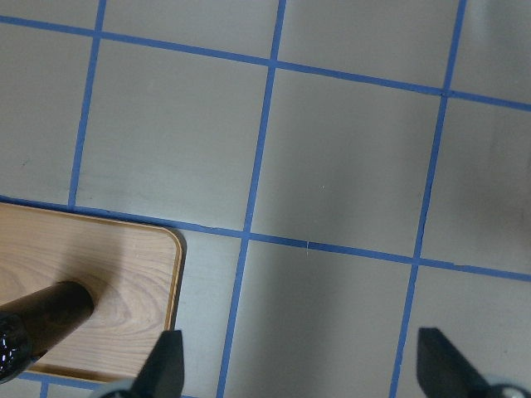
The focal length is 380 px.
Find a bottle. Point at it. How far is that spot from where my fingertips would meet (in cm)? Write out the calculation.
Where the fingertips would meet: at (297, 338), depth ≈ 16.0 cm
Bottle: at (42, 319), depth ≈ 41.4 cm
Forward = object depth − fingertip depth = 41.4 − 16.0 = 25.4 cm
Right of the fingertips ≈ -25.7 cm
Down from the fingertips ≈ 7.3 cm
Total distance = √(forward² + right² + down²) = √(25.4² + (-25.7)² + 7.3²) = 36.9 cm
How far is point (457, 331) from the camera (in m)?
0.544
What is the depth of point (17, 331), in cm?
36.8
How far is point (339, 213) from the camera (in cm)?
53.7
